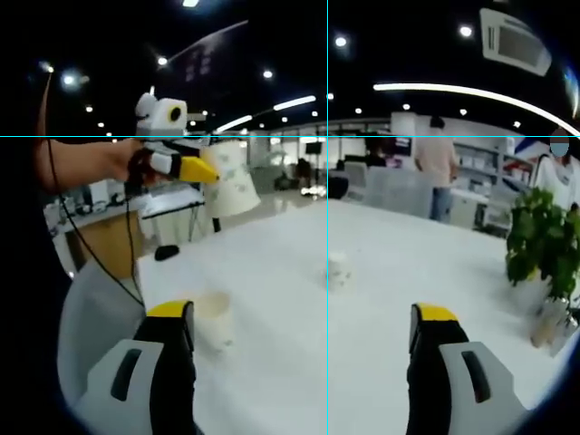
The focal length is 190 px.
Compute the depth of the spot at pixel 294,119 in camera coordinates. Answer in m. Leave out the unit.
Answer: 5.68
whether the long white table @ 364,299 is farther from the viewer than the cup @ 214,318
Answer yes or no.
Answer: Yes
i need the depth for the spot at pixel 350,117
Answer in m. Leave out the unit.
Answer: 5.32
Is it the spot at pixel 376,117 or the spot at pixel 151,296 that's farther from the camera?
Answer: spot at pixel 376,117
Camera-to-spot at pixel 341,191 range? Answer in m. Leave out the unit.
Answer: 4.38
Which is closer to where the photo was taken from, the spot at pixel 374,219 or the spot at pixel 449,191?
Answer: spot at pixel 374,219
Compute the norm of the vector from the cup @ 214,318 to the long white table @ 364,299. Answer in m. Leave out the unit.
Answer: 0.30
